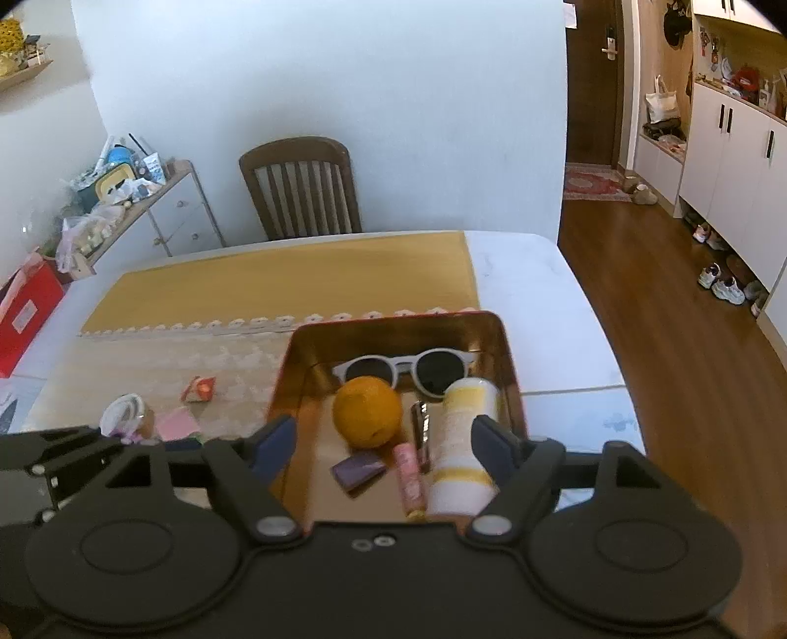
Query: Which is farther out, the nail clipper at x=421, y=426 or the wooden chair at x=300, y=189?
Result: the wooden chair
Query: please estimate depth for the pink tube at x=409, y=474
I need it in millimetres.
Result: 247 millimetres
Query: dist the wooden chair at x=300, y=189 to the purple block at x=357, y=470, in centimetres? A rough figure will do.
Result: 108 centimetres
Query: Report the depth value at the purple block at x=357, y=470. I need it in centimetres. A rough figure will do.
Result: 26 centimetres
